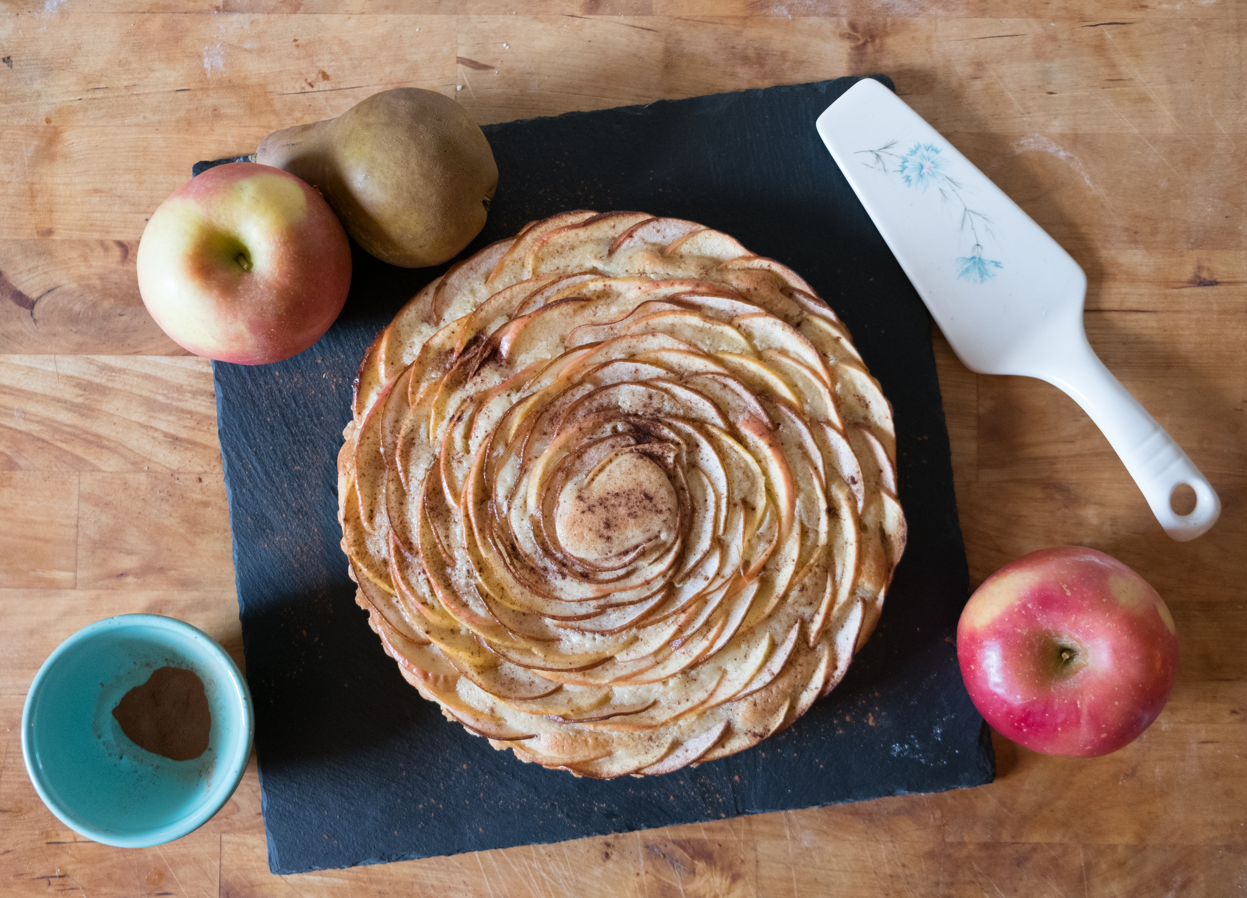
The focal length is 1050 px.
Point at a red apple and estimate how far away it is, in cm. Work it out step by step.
Location: (243, 265)
Edge pixels: (139, 260), (348, 267)
Size in the image = sqrt((348 - 139)^2 + (267 - 260)^2) = 209 px
Physical size ≈ 7.6 cm
Distance from the camera = focal length * physical size / size in the image = 1050 * 7.6 / 209 = 38.2 cm
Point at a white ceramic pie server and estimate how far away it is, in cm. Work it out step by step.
Location: (996, 285)
Edge pixels: (839, 101), (1206, 528)
Size in the image = sqrt((1206 - 839)^2 + (528 - 101)^2) = 563 px
Physical size ≈ 23.2 cm
Distance from the camera = focal length * physical size / size in the image = 1050 * 23.2 / 563 = 43.3 cm
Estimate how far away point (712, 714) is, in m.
0.40
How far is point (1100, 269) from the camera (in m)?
0.44
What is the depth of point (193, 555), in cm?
44.3
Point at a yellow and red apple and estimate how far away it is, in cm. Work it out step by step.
Location: (1066, 651)
Edge pixels: (962, 616), (1171, 686)
Size in the image = sqrt((1171 - 962)^2 + (686 - 616)^2) = 220 px
Physical size ≈ 8.2 cm
Distance from the camera = focal length * physical size / size in the image = 1050 * 8.2 / 220 = 39.1 cm
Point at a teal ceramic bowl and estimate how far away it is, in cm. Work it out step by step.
Location: (109, 756)
Edge pixels: (111, 843), (151, 616)
Size in the image = sqrt((151 - 111)^2 + (843 - 616)^2) = 230 px
Physical size ≈ 9.0 cm
Distance from the camera = focal length * physical size / size in the image = 1050 * 9.0 / 230 = 41.1 cm
